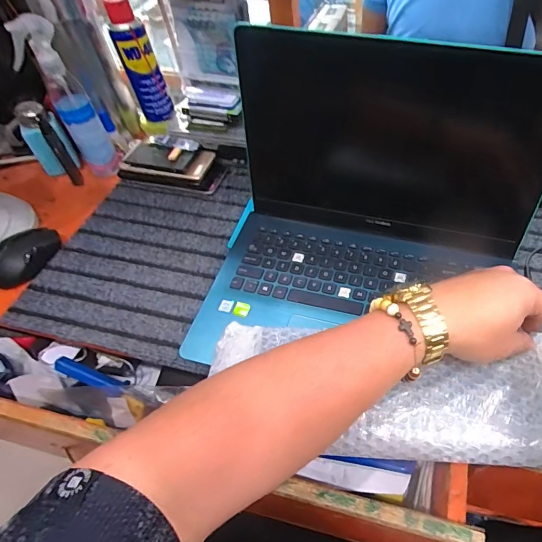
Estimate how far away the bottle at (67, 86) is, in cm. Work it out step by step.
Opposite edges: (19, 14), (104, 176)
Physical span ~ 26.6 cm
Span in pixels = sqrt((104 - 19)**2 + (176 - 14)**2) = 183 px
Focal length ~ 400 px
Distance = focal length * physical span / span in pixels = 400 * 26.6 / 183 = 58.1 cm
